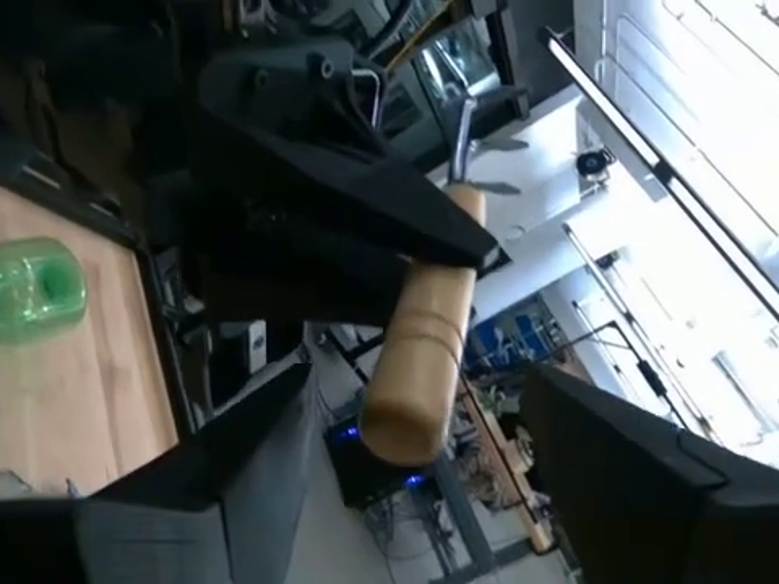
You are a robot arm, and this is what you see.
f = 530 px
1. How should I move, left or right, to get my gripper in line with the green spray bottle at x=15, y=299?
Left
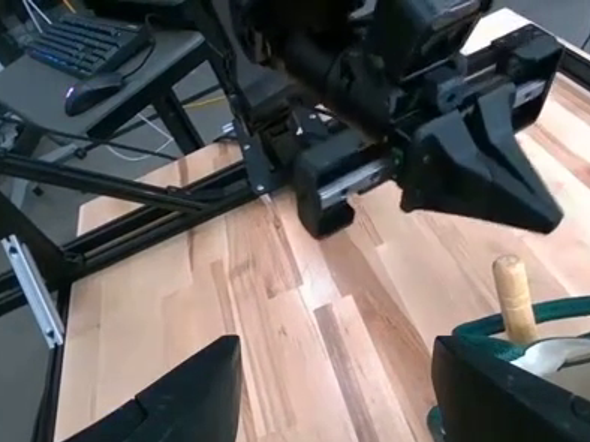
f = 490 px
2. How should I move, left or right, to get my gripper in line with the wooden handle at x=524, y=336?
Right
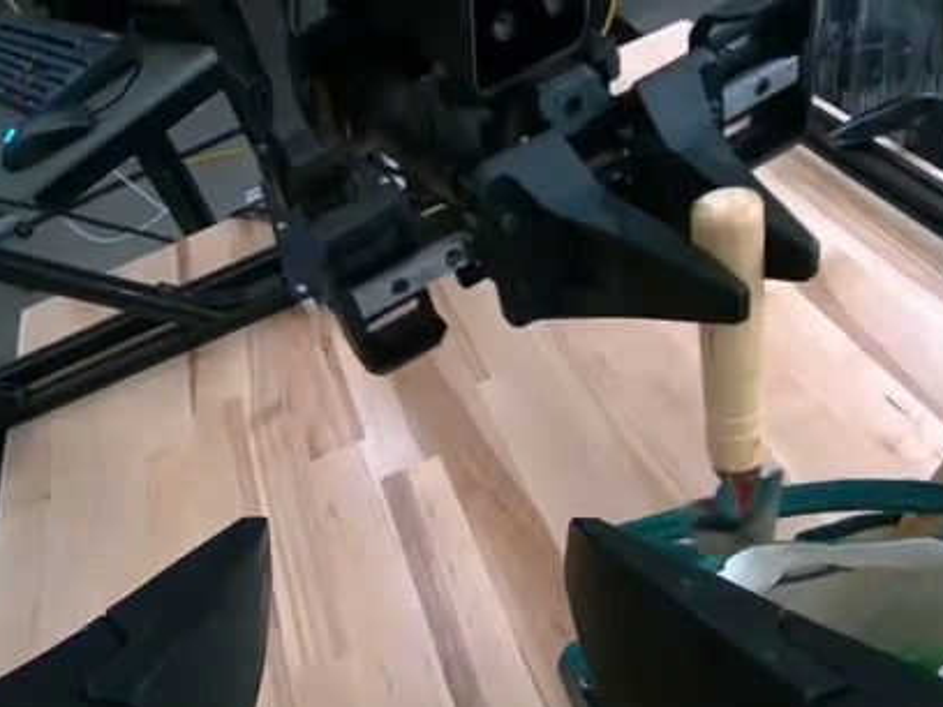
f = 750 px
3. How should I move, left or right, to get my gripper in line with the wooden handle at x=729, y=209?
Right
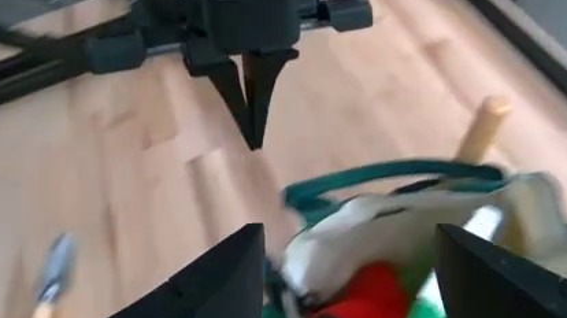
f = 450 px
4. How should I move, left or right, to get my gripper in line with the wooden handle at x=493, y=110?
Right
